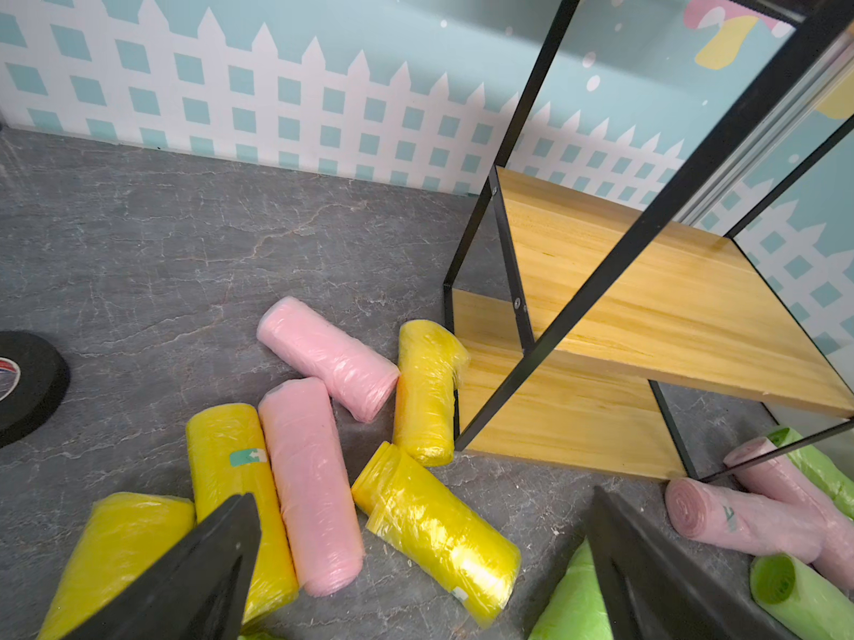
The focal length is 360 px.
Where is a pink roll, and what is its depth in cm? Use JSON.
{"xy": [300, 335], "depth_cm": 33.7}
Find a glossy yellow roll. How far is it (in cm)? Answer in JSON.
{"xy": [224, 429], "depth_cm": 26.9}
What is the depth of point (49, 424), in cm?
27.7
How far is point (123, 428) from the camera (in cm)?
28.9
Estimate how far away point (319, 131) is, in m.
0.550
